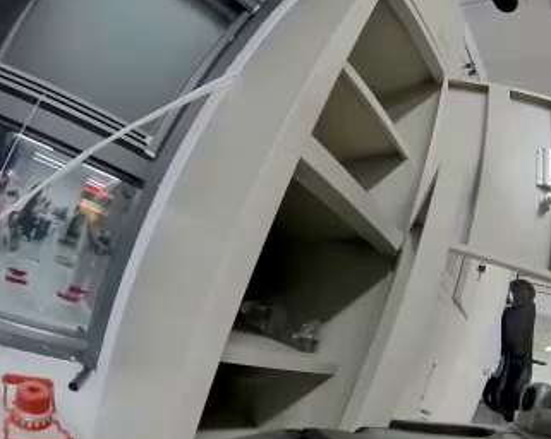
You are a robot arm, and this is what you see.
Q: Given 60 cm, is the point at 309,156 nearer the camera than that?
A: yes
Q: How far does the camera sit from the point at 169,335?
A: 24.1 cm
Q: Estimate how far from the lens the point at 328,354 is.
A: 41.3 cm
Q: Which is more close to camera, the point at 88,114 or the point at 462,304?
A: the point at 462,304
Q: If I'm looking through this camera, how far away is the point at 337,347?
A: 40.8 cm
Q: What's the distance from my viewpoint to the point at 115,328?
A: 65.3 cm
Q: If you measured straight from the point at 169,335 to the point at 328,354 with a ruler, what would you get?
A: 29.7 cm
